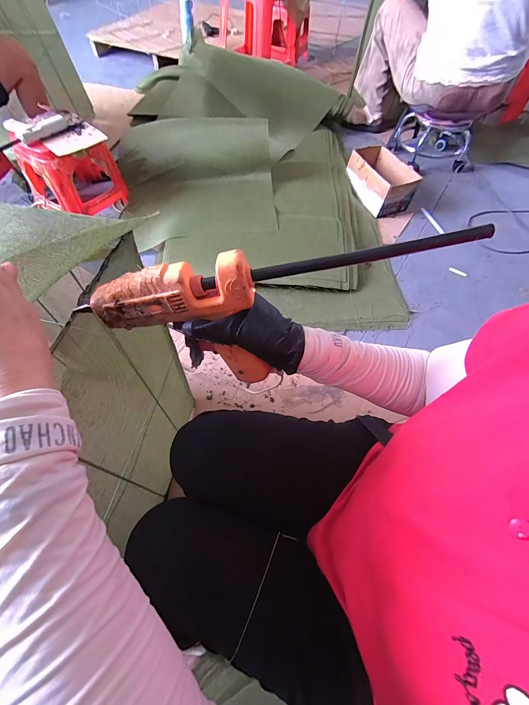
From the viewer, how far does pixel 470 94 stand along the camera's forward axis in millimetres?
1269

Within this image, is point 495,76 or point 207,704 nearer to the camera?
point 207,704

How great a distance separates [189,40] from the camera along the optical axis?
1.842m

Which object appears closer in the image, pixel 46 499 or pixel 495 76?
pixel 46 499

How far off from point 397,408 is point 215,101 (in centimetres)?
164.3

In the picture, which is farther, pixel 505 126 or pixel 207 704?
pixel 505 126

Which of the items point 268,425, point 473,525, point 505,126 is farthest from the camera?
point 505,126

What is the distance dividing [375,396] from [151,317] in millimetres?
283

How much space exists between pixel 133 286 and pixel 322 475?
0.354m

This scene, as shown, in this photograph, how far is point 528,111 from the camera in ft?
5.932

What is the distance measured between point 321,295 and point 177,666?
39.76 inches

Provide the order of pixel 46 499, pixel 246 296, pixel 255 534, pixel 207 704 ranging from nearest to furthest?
pixel 46 499
pixel 207 704
pixel 246 296
pixel 255 534

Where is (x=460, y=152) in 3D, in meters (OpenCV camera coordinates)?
(0.906, -0.923, 1.485)

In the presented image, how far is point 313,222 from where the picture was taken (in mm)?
1193

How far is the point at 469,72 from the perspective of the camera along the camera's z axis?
4.023ft

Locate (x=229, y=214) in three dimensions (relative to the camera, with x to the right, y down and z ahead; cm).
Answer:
(-13.3, -50.5, 112.1)

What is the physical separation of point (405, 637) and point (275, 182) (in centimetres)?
140.2

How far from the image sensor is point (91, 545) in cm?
14.6

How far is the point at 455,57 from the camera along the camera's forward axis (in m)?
1.187

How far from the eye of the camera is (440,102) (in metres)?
1.299

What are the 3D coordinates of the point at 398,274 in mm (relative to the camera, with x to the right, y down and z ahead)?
(500, -288, 1166)

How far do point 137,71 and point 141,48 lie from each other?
0.432 feet

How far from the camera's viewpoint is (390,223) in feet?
4.303
